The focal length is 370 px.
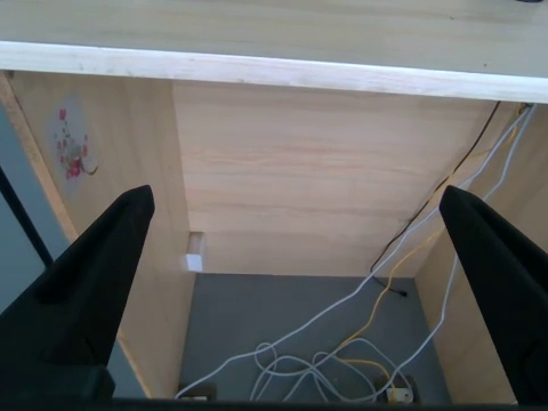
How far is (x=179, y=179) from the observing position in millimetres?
890

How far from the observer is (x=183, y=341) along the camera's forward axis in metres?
1.05

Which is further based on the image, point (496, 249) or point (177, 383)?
point (177, 383)

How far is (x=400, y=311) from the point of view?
1189 mm

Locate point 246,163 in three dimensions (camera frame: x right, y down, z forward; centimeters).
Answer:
(-6.6, -9.6, 90.8)

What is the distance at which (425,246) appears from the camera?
45.27 inches

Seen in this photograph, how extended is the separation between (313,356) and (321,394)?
100 millimetres

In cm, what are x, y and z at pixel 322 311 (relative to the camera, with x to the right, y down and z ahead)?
(15.1, 33.1, 116.5)

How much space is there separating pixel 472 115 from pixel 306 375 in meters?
0.78

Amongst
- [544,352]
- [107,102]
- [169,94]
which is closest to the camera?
[544,352]

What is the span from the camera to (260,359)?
1.06 metres

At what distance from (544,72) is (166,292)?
75.1 cm

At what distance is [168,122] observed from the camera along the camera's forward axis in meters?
0.74

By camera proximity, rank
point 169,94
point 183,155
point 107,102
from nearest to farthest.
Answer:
1. point 107,102
2. point 169,94
3. point 183,155

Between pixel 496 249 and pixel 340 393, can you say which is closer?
pixel 496 249

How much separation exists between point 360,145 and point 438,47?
61.0cm

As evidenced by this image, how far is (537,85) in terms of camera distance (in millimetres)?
260

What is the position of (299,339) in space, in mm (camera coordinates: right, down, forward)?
(76, 398, 1105)

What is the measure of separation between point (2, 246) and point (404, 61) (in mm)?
1407

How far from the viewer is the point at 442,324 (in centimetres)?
109.5

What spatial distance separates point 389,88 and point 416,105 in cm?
60.6

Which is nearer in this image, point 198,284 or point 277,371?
point 277,371

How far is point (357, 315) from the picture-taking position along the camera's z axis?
3.826ft
